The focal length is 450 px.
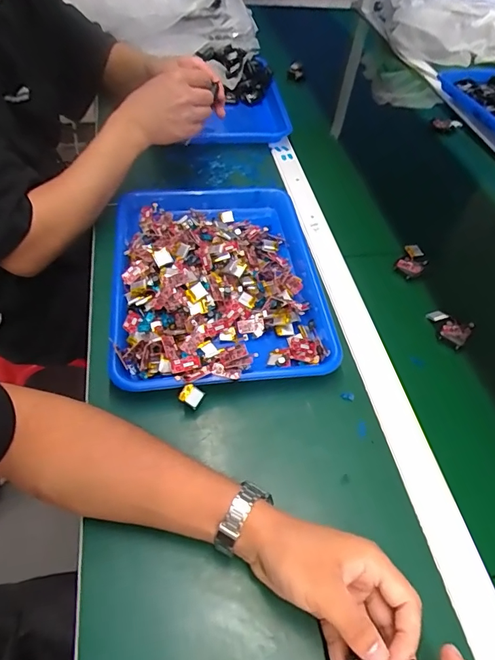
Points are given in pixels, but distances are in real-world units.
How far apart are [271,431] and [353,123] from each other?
4.417 feet

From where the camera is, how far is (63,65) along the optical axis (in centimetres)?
76.1

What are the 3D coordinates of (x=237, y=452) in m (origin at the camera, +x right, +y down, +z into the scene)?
(-0.010, 0.120, 0.436)

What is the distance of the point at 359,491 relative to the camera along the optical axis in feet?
1.387

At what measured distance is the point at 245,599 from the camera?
1.182ft

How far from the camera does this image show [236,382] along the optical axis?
1.513 feet

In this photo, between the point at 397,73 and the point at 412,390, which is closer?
the point at 412,390

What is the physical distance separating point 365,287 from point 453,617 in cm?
38.2

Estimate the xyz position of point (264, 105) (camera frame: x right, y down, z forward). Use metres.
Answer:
(0.033, -0.441, 0.880)

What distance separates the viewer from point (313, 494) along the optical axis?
41.9 cm

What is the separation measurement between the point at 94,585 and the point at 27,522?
0.829 m

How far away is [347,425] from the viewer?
1.516 feet

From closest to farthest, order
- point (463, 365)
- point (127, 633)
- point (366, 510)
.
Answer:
1. point (127, 633)
2. point (366, 510)
3. point (463, 365)

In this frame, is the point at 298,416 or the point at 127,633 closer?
the point at 127,633

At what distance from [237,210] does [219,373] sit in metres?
0.302

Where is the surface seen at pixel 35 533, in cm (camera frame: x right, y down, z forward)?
(-49.7, 47.5, 104.6)

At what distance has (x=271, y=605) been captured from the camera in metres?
0.359

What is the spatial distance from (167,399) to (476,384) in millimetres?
356

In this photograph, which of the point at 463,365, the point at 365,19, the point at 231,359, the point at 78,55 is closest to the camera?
the point at 231,359

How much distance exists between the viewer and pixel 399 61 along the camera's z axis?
1.093 m

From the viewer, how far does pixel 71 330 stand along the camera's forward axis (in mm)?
764

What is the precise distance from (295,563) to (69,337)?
58.9 cm

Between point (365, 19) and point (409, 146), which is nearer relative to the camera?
point (365, 19)
